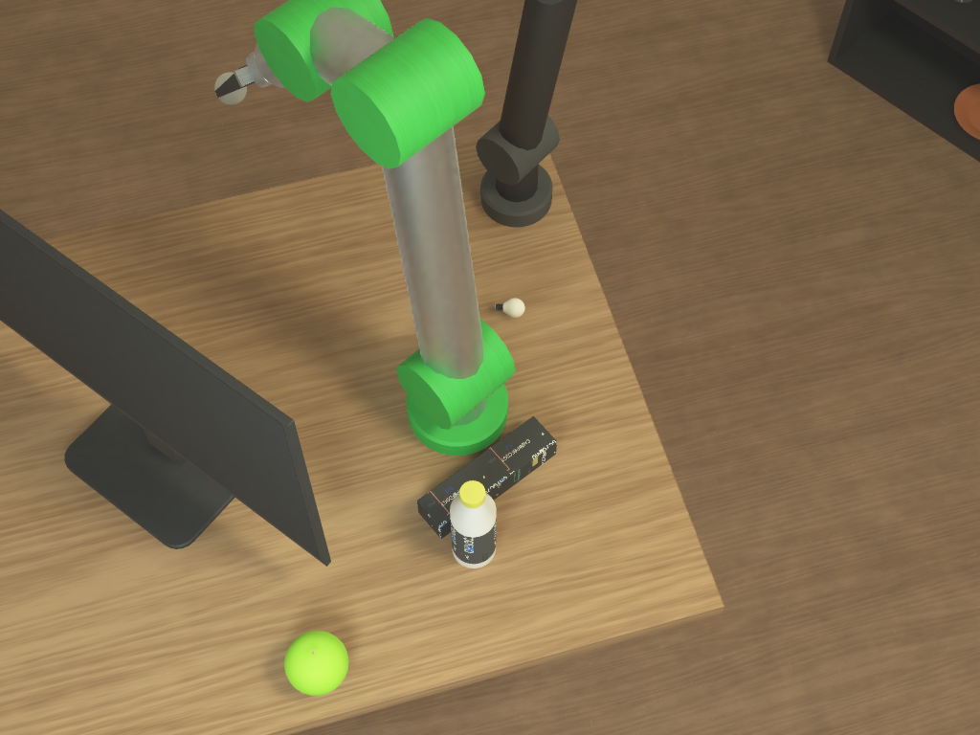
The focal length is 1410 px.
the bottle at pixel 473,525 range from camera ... 1.67 meters
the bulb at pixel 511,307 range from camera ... 1.93 meters
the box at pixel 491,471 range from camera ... 1.80 meters
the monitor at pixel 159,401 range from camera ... 1.61 meters
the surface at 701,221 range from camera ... 2.92 meters
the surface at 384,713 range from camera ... 2.42 meters
